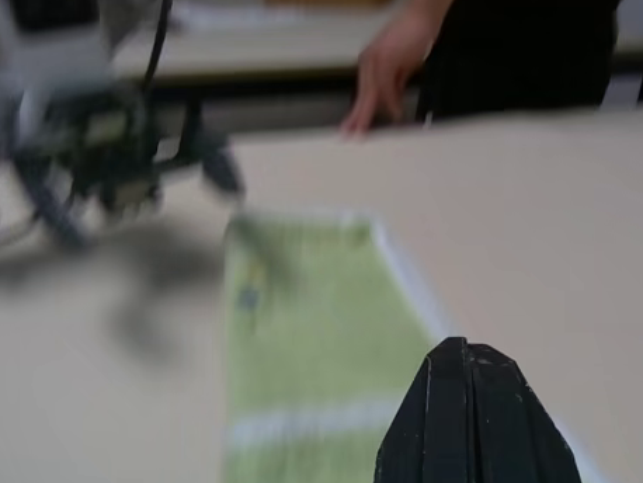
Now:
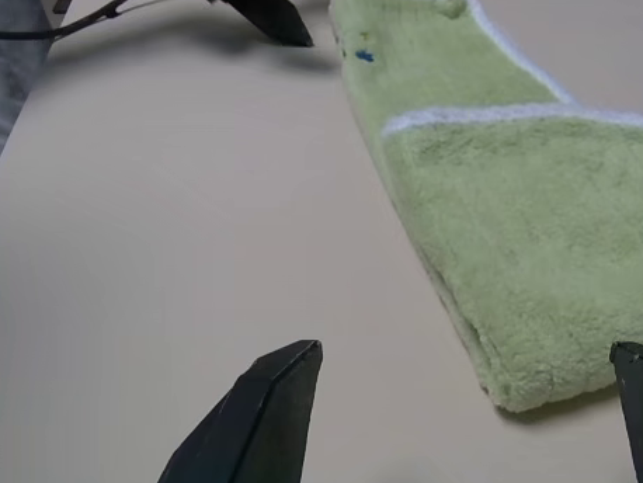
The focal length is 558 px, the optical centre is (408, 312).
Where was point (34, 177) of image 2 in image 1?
out of view
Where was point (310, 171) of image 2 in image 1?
[149, 462]
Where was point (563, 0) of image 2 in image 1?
[475, 221]
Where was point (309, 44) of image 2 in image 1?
[198, 273]
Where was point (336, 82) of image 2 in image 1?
[215, 323]
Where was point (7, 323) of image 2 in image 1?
out of view
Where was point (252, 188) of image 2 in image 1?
out of view
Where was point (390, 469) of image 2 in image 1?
out of view
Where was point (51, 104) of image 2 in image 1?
out of view
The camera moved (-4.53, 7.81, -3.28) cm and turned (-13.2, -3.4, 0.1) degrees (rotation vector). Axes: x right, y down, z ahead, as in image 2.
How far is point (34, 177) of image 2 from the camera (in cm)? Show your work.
Same point in image 1: out of view, so can't triangulate
Depth by eye ≈ 28.4 cm
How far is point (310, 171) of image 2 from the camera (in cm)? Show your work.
Same point in image 1: (149, 462)
Lens distortion: small
With the camera's turn undone = (149, 462) rotated by (13.2, 3.4, -0.1) degrees = (196, 328)
Parallax in y = 328 − 171 = 157 px
Pixels from centre = 328 − 312 = 16 px
Depth = (focal length × move down − pixels from centre × move ahead) / parallax = (558 × 7.81 − 16 × (-3.28)) / 157 = (4357.98 − (-52.48)) / 157 = 4410.46 / 157 = 28.1 cm
